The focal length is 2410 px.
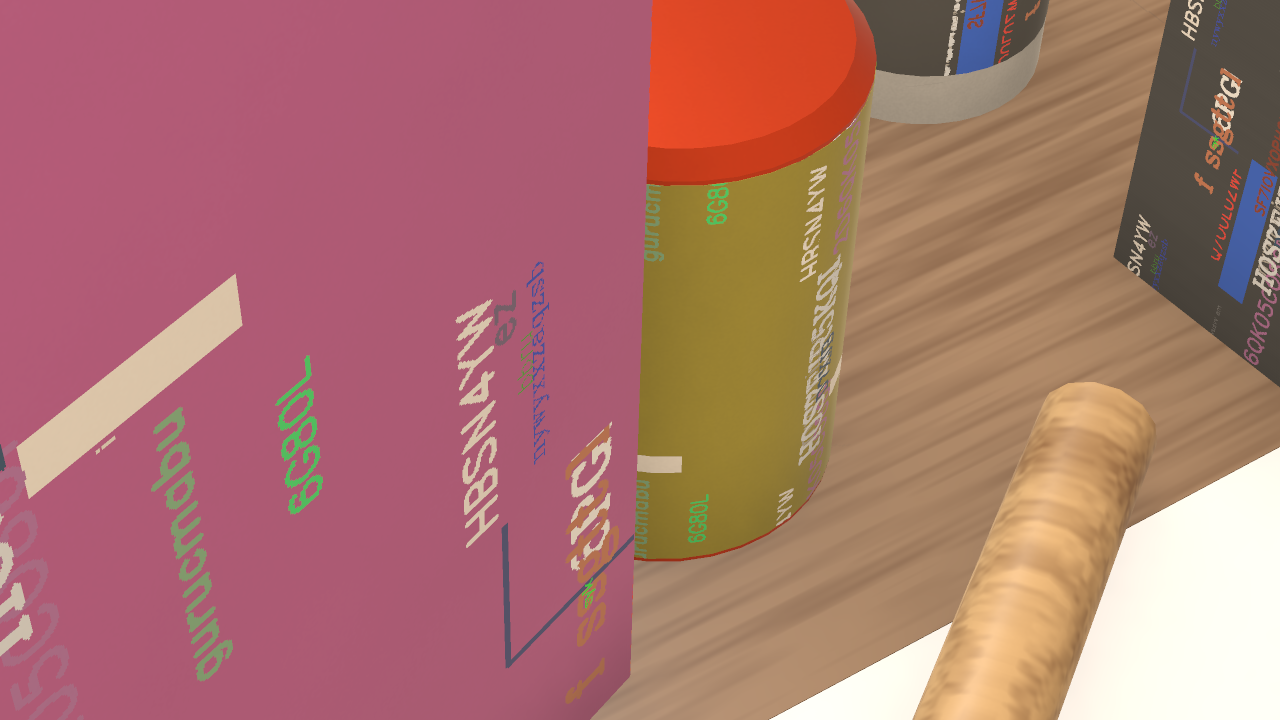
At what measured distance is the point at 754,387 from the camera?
456mm

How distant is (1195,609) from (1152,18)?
7.66 inches

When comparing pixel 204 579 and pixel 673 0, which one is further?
pixel 673 0

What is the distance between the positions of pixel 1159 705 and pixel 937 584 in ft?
0.165

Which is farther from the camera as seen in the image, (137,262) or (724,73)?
(724,73)

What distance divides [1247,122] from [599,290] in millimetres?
183

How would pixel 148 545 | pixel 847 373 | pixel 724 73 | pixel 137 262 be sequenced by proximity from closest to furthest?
pixel 137 262
pixel 148 545
pixel 724 73
pixel 847 373

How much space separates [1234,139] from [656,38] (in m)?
0.142

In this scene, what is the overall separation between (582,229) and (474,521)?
5.1cm

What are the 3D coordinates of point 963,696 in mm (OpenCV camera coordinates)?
(59, 61, 439)

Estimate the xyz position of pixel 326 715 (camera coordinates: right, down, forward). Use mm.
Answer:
(-48, 54, 370)

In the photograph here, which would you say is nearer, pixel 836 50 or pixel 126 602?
pixel 126 602

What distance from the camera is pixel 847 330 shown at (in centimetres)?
54.0

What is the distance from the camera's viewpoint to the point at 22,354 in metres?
0.269

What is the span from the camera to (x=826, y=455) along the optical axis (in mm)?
500

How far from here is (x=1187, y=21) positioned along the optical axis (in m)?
0.504

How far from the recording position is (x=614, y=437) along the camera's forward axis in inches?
16.26

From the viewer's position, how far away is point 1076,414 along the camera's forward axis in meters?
0.489

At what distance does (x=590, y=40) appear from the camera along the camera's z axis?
0.344 meters

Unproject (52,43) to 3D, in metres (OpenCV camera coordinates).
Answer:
(-0.061, -0.033, 0.250)

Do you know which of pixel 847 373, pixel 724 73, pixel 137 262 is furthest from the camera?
pixel 847 373

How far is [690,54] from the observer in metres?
0.432

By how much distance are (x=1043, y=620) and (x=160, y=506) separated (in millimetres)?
203
